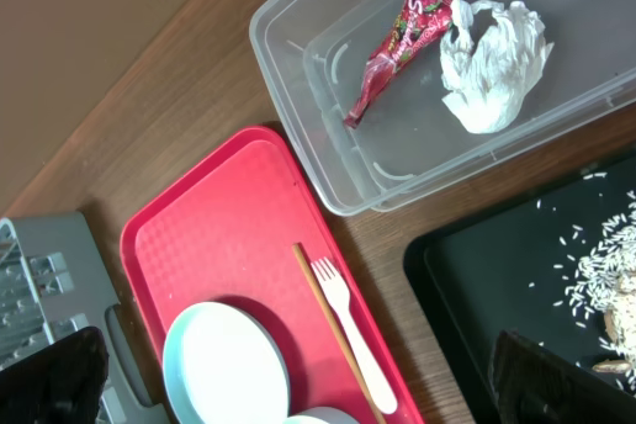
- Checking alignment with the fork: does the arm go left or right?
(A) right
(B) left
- (A) right
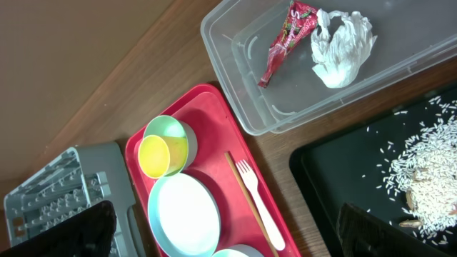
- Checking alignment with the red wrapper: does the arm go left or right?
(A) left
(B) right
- (B) right
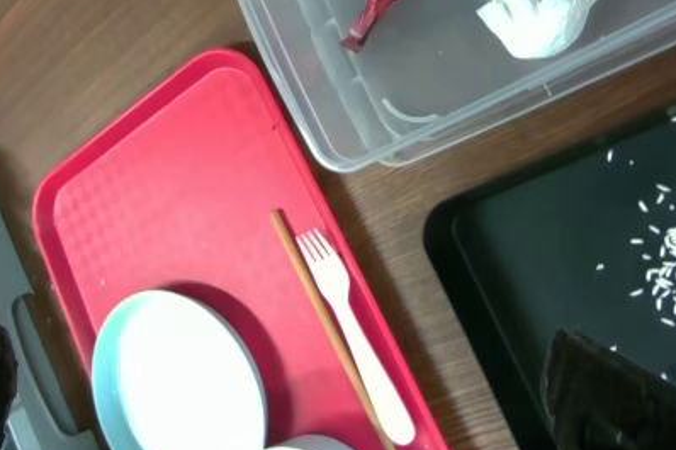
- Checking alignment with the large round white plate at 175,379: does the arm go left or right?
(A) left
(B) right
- (A) left
